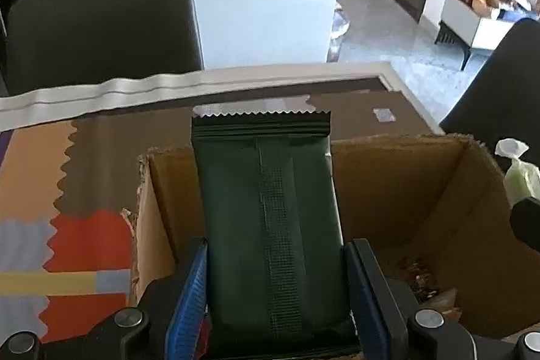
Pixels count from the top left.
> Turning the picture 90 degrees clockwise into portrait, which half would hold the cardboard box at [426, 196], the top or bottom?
Bottom
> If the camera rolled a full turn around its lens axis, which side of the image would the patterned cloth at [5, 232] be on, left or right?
Left
